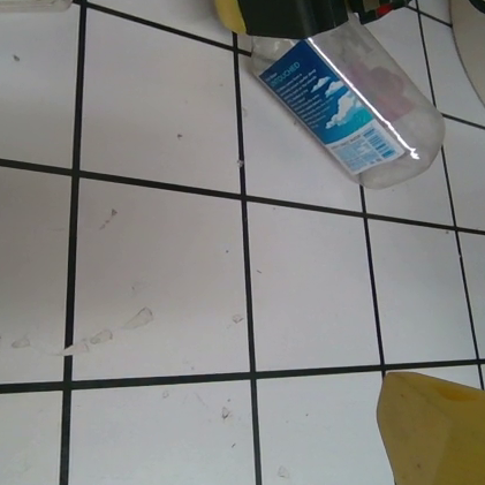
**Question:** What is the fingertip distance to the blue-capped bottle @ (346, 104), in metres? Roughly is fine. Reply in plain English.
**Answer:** The blue-capped bottle @ (346, 104) lies roughly 0.23 m from the fingertips.

